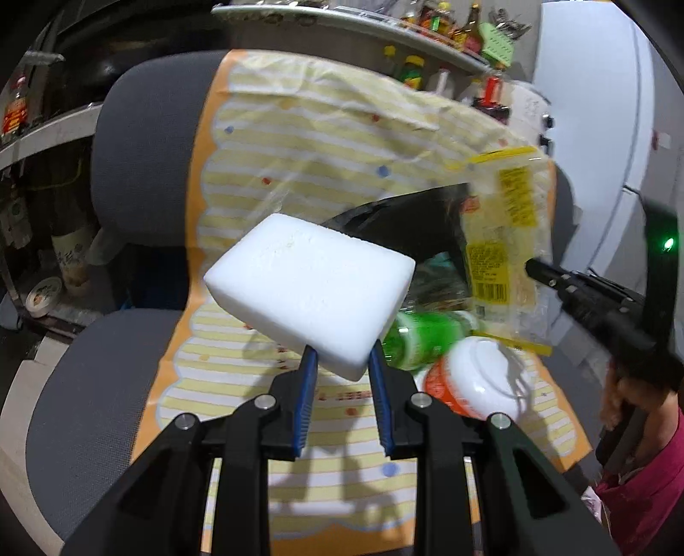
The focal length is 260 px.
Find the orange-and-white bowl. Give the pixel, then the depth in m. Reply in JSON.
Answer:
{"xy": [475, 381], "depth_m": 0.202}

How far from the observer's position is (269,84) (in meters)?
0.240

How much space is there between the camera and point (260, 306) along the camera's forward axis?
0.392 feet

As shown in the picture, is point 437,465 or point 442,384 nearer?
point 437,465

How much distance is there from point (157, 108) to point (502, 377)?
1.604 feet

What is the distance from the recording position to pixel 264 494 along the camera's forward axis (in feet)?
0.148

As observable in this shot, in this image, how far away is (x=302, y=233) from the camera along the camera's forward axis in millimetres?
149

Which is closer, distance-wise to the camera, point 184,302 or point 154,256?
point 154,256

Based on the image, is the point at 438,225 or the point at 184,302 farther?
the point at 184,302

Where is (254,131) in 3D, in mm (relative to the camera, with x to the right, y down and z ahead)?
(-102, -184, 257)

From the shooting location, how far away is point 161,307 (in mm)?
322

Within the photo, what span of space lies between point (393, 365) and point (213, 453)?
0.717 feet

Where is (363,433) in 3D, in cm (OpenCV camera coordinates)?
(2.0, 13.5, 21.9)

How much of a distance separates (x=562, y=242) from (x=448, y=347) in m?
0.385

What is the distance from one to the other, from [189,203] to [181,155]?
63 millimetres

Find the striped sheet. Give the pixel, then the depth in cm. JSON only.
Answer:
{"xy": [299, 141], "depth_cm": 27.1}

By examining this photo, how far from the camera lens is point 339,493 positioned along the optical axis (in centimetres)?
16.8

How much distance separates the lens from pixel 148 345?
24.9 cm

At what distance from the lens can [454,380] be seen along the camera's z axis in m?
0.215
